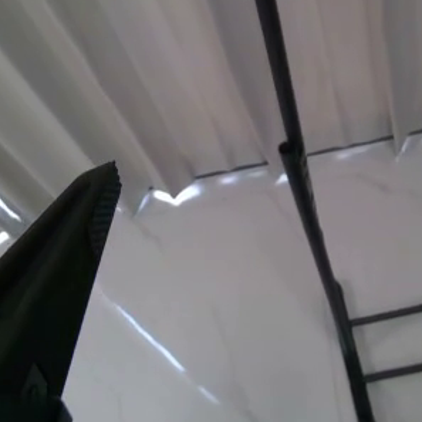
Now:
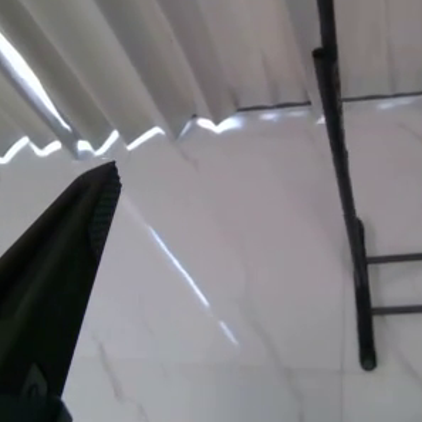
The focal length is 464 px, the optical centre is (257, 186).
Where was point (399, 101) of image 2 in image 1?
[356, 150]
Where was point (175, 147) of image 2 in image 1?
[134, 223]
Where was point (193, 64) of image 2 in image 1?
[144, 139]
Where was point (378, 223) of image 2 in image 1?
[356, 283]
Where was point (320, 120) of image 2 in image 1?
[280, 179]
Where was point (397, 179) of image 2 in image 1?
[366, 232]
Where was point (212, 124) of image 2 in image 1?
[169, 196]
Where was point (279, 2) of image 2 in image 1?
[225, 70]
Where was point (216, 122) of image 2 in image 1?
[173, 194]
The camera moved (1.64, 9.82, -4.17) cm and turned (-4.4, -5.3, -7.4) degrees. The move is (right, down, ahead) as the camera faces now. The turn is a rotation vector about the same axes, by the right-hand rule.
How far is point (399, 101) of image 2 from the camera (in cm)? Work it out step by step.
Match in image 1: (356, 150)
Lens distortion: small
Without the rotation = (356, 150) rotated by (4.4, 5.3, 7.4) degrees = (409, 129)
Parallax in y = 129 - 101 = 28 px
Pixels from centre = 129 - 186 = -57 px
Depth = (focal length · move down - pixels from centre · move ahead) / parallax = (464 · 9.82 - (-57) · (-4.17)) / 28 = (4556.48 - 237.69) / 28 = 4318.79 / 28 = 154.2 cm
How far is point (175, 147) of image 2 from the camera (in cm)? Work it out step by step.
Match in image 1: (134, 223)
Lens distortion: small
Without the rotation = (134, 223) rotated by (4.4, 5.3, 7.4) degrees = (178, 174)
Parallax in y = 174 - 147 = 27 px
Pixels from centre = 174 - 186 = -12 px
Depth = (focal length · move down - pixels from centre · move ahead) / parallax = (464 · 9.82 - (-12) · (-4.17)) / 27 = (4556.48 - 50.04) / 27 = 4506.44 / 27 = 166.9 cm
